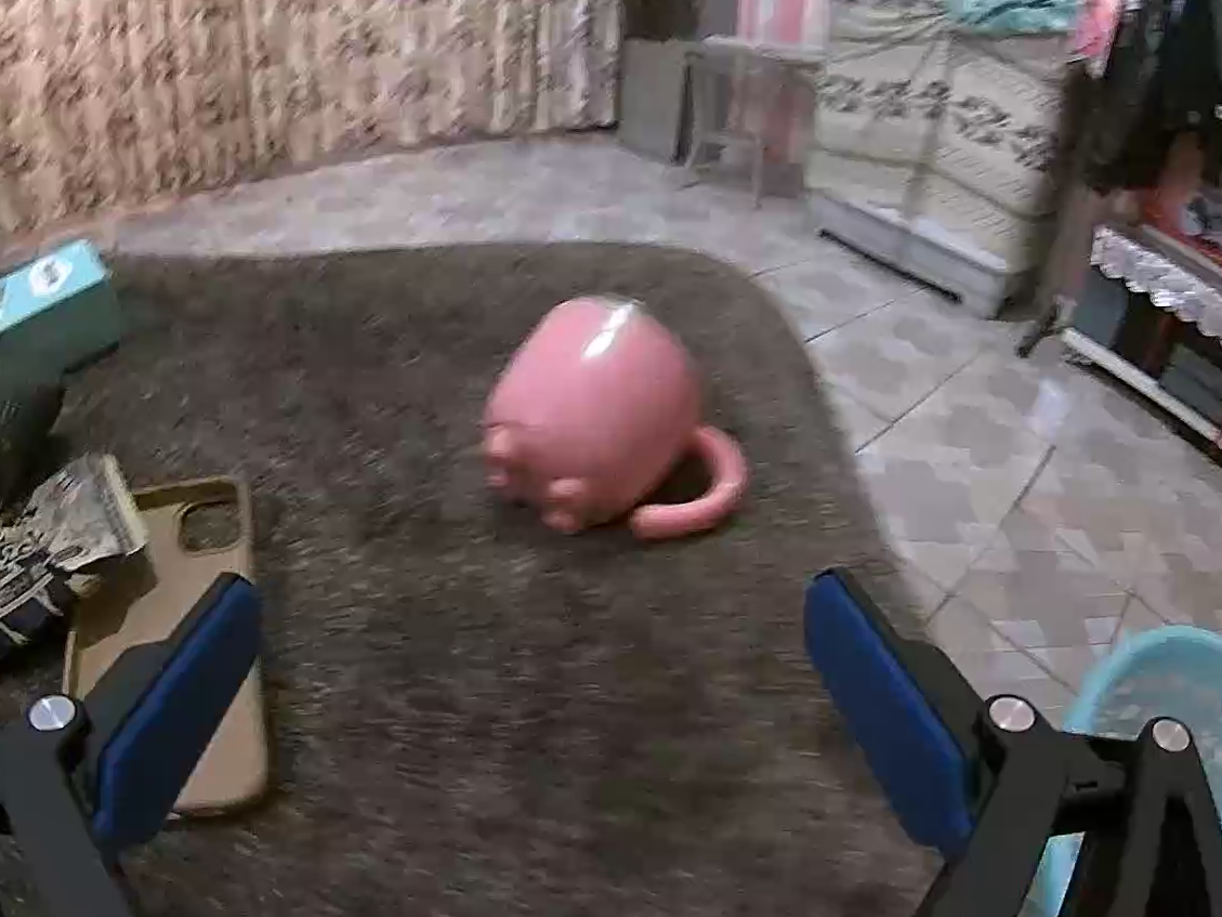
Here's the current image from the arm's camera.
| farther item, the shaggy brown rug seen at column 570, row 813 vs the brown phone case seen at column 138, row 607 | The brown phone case. |
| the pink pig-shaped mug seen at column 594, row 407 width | 10.4 centimeters. |
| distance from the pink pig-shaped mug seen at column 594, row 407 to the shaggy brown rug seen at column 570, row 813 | 13.8 centimeters. |
